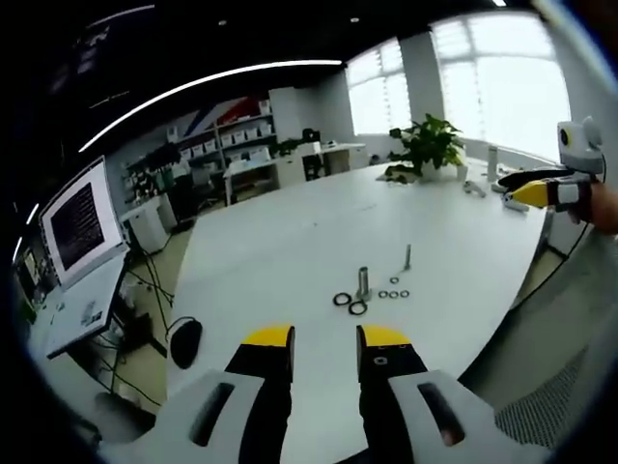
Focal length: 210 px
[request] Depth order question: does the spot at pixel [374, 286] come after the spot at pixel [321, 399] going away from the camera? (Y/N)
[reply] Y.
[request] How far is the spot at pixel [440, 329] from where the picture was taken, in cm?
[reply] 26.6 centimetres.
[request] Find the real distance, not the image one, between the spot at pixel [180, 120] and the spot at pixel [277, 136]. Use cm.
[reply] 271.5 centimetres.
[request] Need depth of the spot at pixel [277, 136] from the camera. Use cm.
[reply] 468.4 centimetres.
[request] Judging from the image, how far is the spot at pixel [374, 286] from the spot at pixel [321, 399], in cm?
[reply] 23.7 centimetres.
